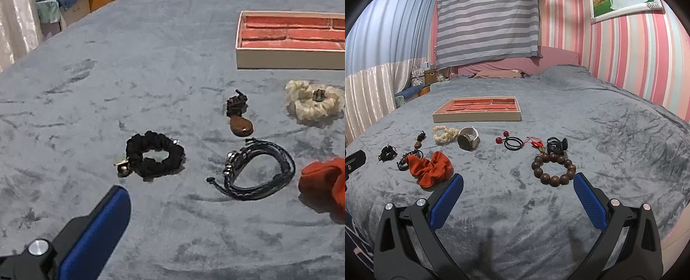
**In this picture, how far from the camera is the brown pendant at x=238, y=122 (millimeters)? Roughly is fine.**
344

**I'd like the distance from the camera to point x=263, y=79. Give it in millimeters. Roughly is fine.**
412

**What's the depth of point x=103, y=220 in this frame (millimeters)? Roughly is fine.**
99

